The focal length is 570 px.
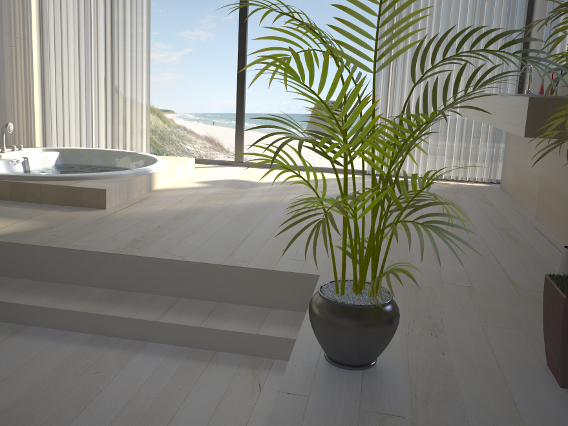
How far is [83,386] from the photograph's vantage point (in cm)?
196

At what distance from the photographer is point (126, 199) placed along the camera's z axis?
369 centimetres

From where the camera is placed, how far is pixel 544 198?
3.59 m

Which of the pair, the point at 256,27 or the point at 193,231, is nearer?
the point at 193,231

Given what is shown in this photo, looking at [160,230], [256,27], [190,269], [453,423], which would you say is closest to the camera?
[453,423]

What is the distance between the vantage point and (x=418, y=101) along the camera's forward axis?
1613 millimetres

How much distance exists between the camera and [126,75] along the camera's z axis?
537 centimetres

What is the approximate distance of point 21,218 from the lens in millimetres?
3105

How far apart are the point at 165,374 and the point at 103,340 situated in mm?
384

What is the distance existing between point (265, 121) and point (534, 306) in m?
13.7

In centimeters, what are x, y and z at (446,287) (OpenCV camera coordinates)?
(66, 30, 235)

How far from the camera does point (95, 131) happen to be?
18.3 ft

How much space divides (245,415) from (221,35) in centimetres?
1414

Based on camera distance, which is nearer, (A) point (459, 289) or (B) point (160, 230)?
(A) point (459, 289)

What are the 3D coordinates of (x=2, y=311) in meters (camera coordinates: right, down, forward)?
(-1.20, 0.42, 2.42)

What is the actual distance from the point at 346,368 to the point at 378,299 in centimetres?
22

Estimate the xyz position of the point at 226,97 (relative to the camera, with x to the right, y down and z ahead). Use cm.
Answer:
(-155, -311, 1525)

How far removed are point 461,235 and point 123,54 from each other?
370cm

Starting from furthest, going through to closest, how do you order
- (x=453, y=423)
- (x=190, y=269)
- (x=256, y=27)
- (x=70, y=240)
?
(x=256, y=27) → (x=70, y=240) → (x=190, y=269) → (x=453, y=423)

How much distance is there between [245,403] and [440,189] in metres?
3.21

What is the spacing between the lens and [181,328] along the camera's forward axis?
2282 mm

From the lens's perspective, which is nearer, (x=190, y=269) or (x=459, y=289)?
(x=459, y=289)

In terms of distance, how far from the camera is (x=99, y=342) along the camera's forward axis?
2.29 m
